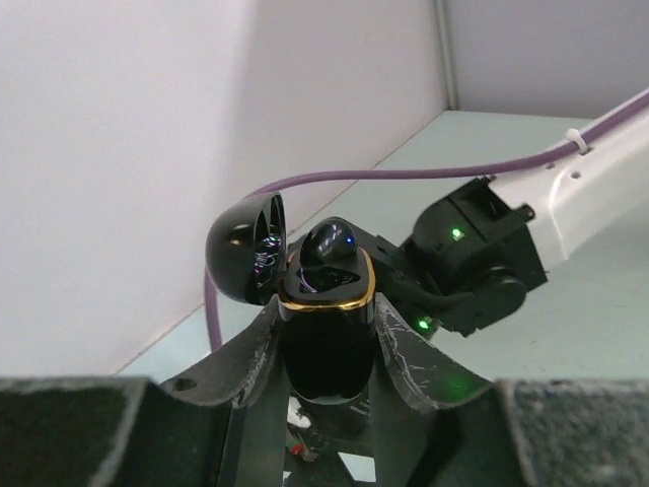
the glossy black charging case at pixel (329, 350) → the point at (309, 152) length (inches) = 29.3
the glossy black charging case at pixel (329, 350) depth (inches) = 4.0
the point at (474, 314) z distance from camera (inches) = 10.8
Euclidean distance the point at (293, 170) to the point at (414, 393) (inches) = 29.8
